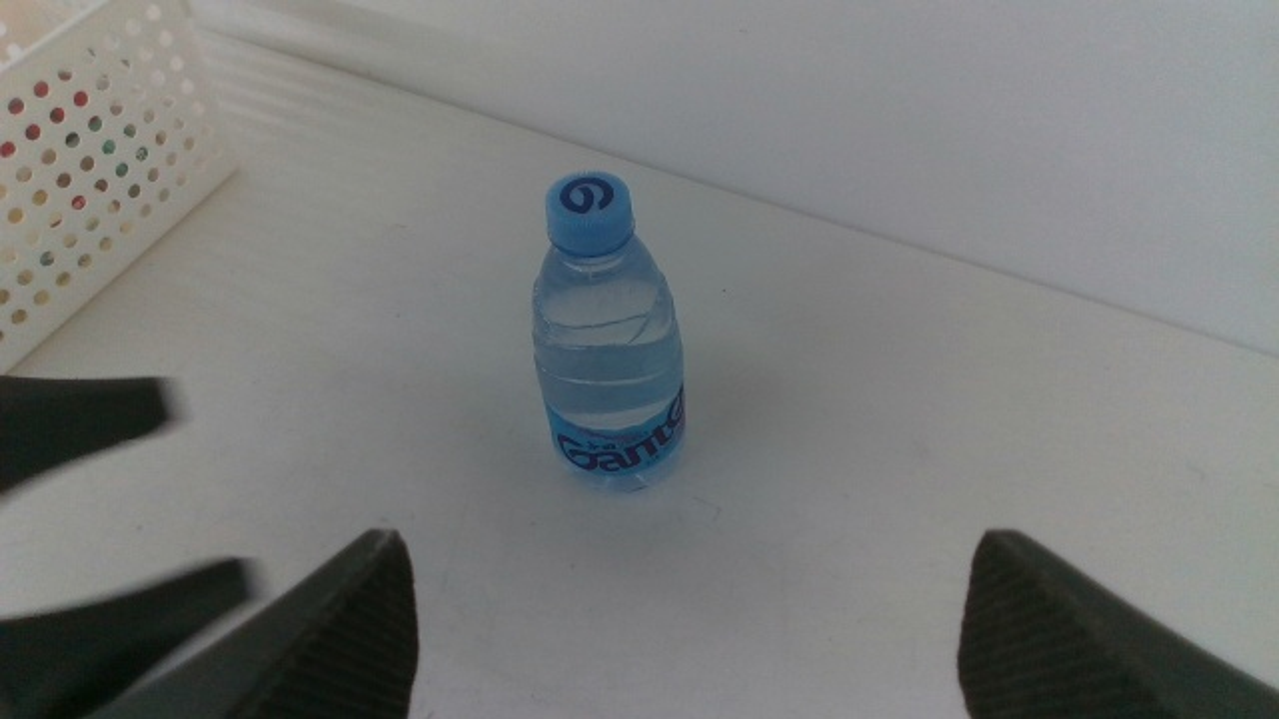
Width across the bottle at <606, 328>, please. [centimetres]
roughly 6cm
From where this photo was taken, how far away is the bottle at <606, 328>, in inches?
Roughly 14in.
